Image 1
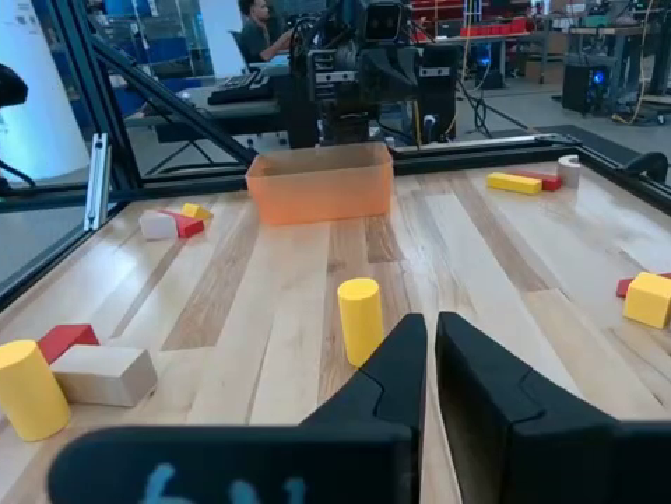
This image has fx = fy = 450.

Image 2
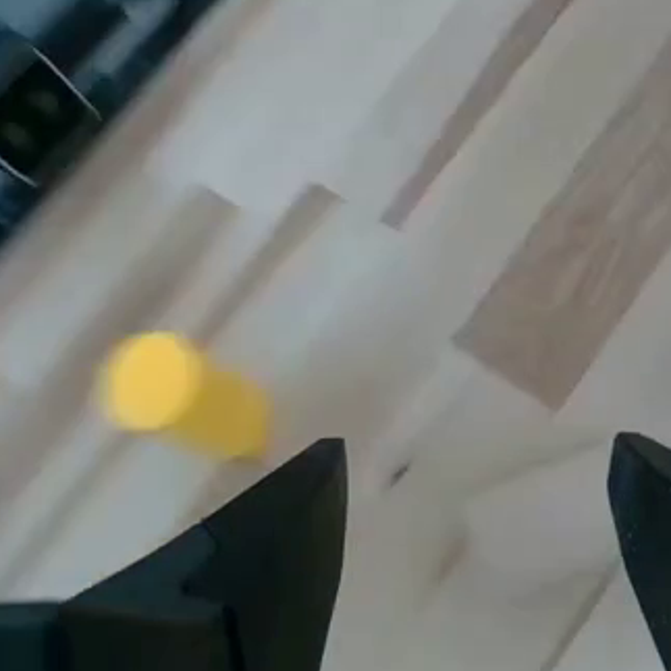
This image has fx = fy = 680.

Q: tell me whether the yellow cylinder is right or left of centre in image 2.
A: left
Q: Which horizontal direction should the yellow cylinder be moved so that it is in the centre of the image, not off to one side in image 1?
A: right
